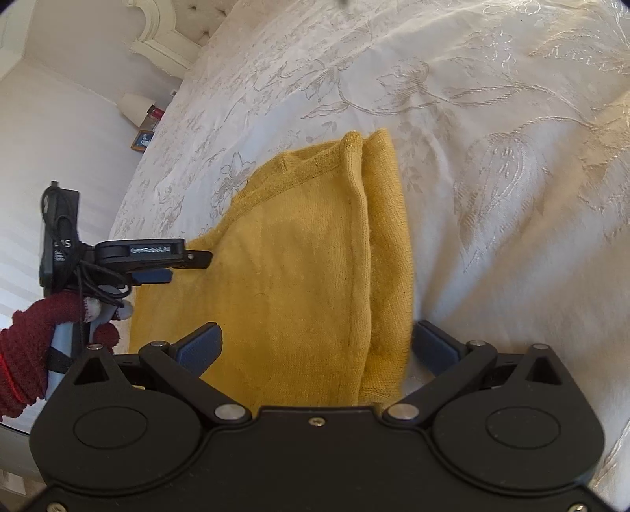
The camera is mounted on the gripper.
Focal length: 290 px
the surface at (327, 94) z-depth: 22 cm
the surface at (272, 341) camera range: 17 cm
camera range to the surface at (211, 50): 100 cm
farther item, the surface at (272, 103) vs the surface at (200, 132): the surface at (200, 132)
